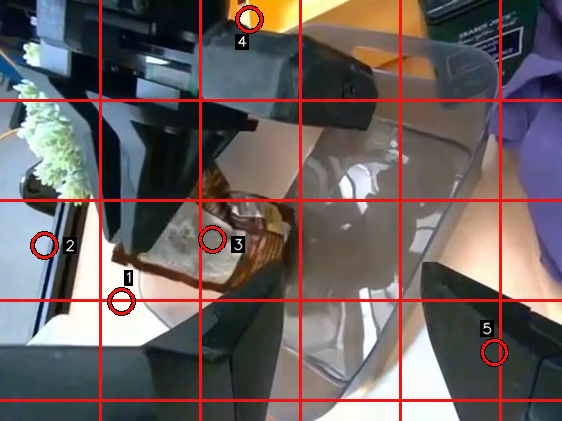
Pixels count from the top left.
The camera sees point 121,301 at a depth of thirty-four centimetres.
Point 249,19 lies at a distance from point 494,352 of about thirty-two centimetres.
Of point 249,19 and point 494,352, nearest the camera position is point 494,352.
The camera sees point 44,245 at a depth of one hundred ninety-three centimetres.
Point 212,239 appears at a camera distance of twenty centimetres.
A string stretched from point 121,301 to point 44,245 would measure one hundred eighty-nine centimetres.
